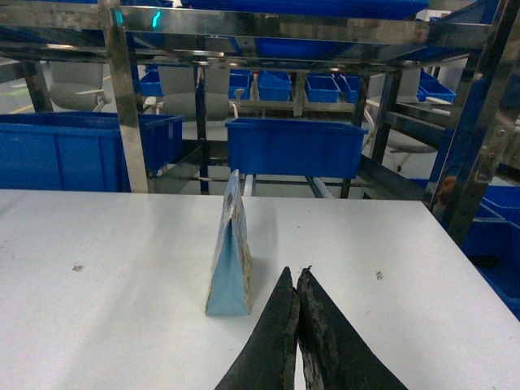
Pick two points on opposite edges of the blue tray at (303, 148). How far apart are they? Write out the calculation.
True span ~ 42.4 cm
Edge pixels: (228, 144), (360, 151)
Apparent span = sqrt((360 - 228)**2 + (151 - 144)**2) = 132 px
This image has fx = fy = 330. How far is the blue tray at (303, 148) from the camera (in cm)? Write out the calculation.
Depth = focal length * true span / apparent span = 330 * 42.4 / 132 = 106.0 cm
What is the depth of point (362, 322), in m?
0.418
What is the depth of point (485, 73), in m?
0.587
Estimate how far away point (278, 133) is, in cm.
103.4
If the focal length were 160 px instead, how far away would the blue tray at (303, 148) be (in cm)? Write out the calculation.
Depth = focal length * true span / apparent span = 160 * 42.4 / 132 = 51.4 cm
